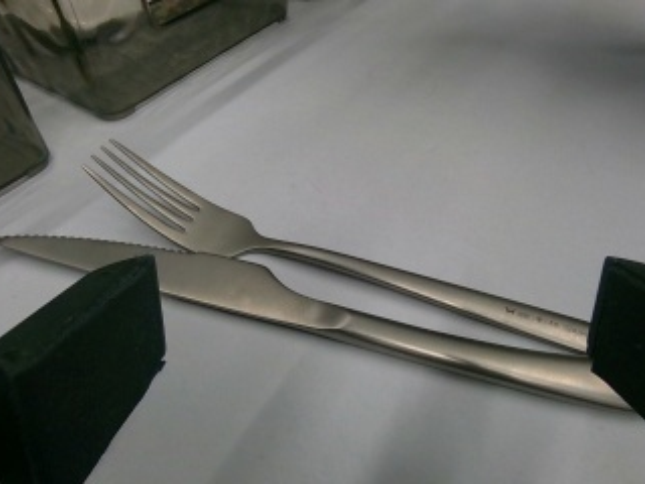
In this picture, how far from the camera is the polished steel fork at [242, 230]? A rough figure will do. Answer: 17 cm
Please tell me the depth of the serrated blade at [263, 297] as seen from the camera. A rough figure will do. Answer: 15 cm
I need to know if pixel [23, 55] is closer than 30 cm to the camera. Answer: yes
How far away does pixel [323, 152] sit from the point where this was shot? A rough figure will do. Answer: 21 cm
